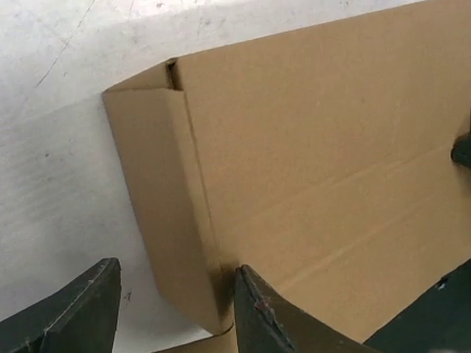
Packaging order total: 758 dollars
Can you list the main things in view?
Cardboard box, black gripper fingers, pale scuffed surface, dark green area
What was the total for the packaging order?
758 dollars
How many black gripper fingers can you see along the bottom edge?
There are two black gripper fingers.
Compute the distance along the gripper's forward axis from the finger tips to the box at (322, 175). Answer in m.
0.037
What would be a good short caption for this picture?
Gripper reaching for brown cardboard
